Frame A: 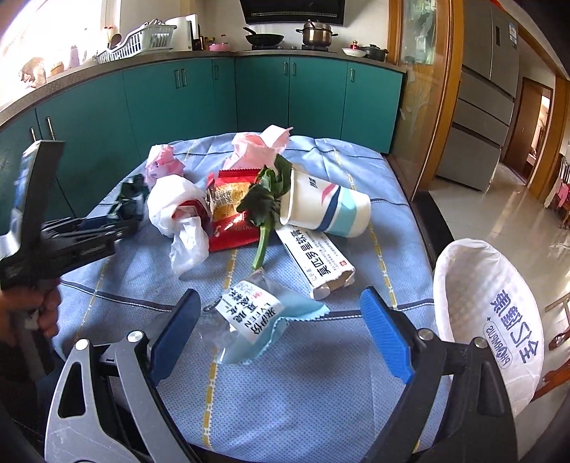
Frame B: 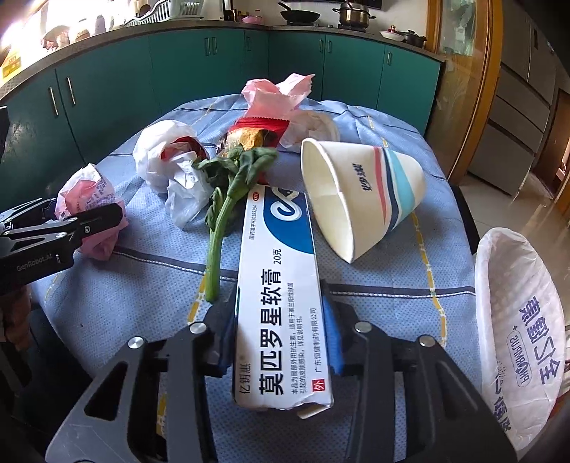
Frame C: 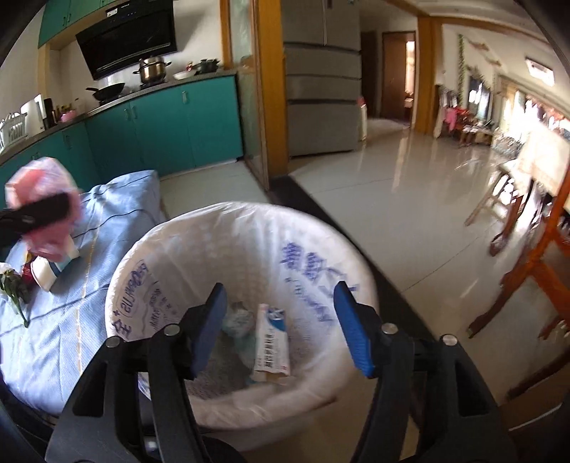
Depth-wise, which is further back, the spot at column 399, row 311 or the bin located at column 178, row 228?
the spot at column 399, row 311

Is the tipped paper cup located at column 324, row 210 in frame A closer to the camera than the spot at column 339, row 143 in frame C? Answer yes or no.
yes

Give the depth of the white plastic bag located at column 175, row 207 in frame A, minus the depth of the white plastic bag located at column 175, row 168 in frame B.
3.5 cm

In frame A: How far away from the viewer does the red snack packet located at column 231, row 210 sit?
22.8 cm

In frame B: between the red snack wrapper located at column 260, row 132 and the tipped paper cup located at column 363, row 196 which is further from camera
the red snack wrapper

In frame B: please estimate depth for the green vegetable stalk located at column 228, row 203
13.6 cm

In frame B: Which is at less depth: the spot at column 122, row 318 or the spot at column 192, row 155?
the spot at column 122, row 318

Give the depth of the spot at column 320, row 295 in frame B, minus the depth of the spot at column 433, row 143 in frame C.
-244.2 cm

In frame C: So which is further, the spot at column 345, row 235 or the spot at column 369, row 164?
the spot at column 369, row 164

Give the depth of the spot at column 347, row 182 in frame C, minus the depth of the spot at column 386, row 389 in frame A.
132.4 cm

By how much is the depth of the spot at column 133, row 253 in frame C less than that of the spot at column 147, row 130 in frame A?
48.2 cm

